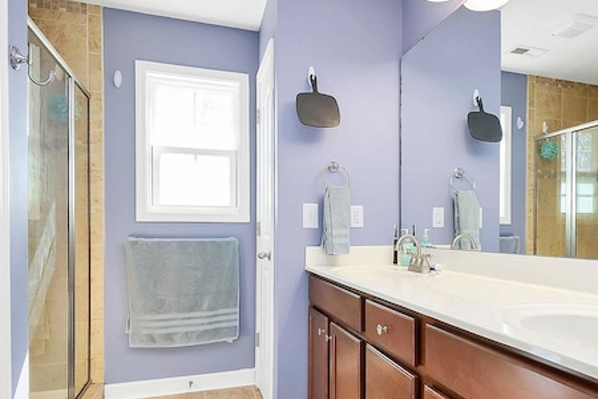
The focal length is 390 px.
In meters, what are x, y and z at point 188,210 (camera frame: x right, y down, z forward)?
(-0.71, 0.08, 2.66)

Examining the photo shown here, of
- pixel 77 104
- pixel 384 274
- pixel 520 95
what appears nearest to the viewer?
pixel 520 95

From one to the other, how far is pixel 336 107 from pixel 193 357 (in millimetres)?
1834

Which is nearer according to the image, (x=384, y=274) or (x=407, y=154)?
(x=384, y=274)

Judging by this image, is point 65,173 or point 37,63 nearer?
point 37,63

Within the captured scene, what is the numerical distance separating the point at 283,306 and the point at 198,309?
0.78 metres

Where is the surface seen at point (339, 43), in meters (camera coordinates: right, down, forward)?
(0.23, -0.82, 2.16)

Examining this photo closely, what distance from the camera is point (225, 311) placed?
257cm

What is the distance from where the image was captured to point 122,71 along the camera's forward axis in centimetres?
264

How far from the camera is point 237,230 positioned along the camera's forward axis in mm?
2716

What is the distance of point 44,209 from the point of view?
2.00 metres

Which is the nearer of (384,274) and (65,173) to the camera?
(384,274)

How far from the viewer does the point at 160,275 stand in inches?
98.6

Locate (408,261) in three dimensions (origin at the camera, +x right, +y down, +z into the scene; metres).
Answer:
(0.59, 0.33, 2.03)

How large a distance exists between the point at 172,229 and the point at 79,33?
4.20 feet

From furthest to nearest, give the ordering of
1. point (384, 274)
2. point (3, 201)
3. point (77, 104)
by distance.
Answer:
point (77, 104) → point (384, 274) → point (3, 201)

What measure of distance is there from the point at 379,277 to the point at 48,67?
1839mm

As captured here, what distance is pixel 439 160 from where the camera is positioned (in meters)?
1.96

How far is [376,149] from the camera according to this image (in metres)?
2.16

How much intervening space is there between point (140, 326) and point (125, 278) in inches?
12.4

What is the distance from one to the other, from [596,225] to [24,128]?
6.23 ft

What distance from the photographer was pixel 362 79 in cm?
217

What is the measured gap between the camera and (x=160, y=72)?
2679 mm
